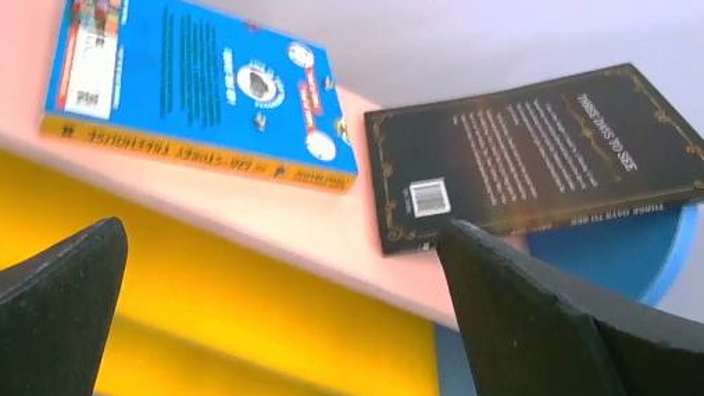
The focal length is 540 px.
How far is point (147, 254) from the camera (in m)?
0.432
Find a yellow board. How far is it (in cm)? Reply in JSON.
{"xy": [156, 374], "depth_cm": 50.4}
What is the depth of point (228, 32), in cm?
42.0
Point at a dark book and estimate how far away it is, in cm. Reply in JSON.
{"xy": [590, 146], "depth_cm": 37.9}
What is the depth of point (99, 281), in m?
0.130
